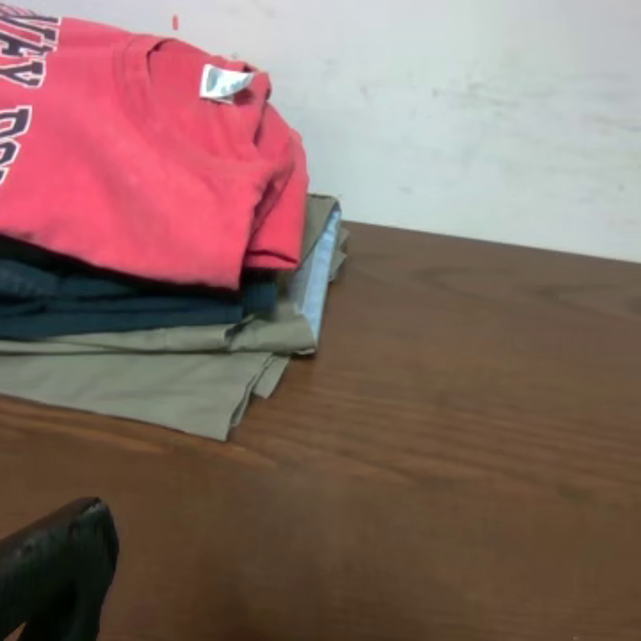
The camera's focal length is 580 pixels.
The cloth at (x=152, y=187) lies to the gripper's left.
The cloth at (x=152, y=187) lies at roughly 335 millimetres from the camera.
